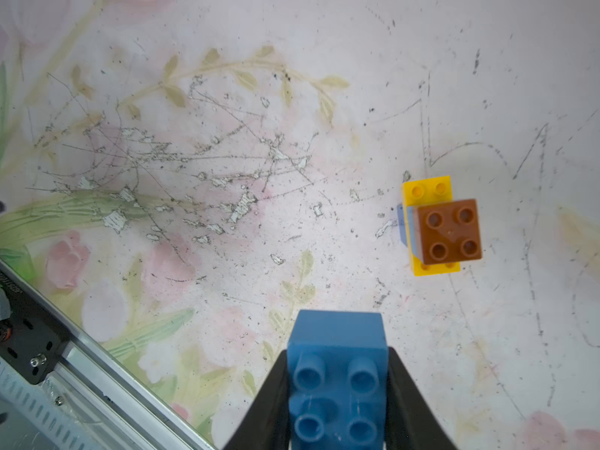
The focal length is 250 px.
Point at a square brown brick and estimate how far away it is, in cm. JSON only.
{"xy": [445, 222], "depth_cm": 13.8}
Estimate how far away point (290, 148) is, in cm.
24.7
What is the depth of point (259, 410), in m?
0.067
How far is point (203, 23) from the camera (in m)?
0.252
